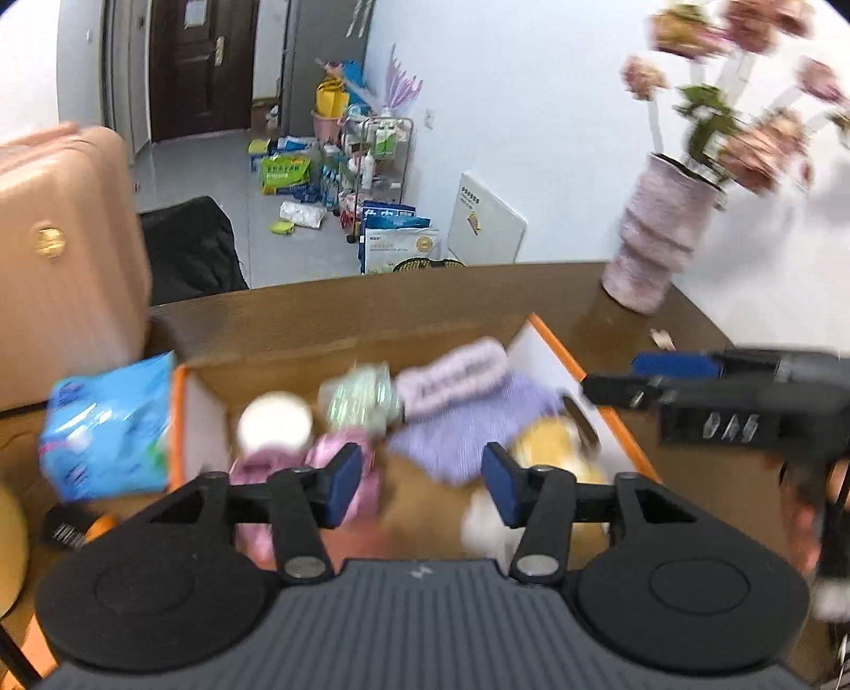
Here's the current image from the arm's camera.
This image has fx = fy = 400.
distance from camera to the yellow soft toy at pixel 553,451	28.7 cm
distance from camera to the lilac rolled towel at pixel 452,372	32.5 cm
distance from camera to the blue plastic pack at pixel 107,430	22.1 cm
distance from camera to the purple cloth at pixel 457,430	30.2 cm
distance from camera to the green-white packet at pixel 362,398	29.6 cm
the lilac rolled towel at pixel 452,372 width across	4.0 cm
